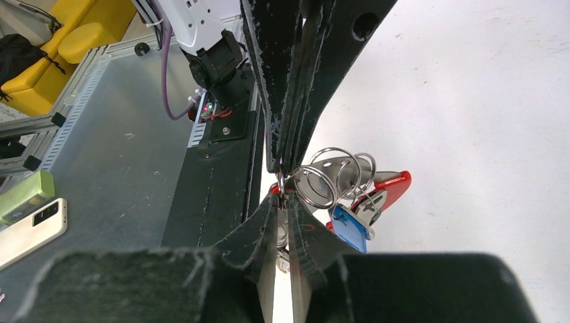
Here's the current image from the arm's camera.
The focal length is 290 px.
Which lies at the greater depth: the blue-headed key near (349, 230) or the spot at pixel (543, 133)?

The spot at pixel (543, 133)

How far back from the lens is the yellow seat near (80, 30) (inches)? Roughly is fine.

85 inches

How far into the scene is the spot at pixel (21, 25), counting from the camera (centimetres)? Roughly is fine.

205 centimetres

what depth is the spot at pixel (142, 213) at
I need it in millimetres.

486 millimetres

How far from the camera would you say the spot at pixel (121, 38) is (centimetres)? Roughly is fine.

262 centimetres

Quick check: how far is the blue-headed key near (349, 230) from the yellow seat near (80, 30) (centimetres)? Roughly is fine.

274 centimetres

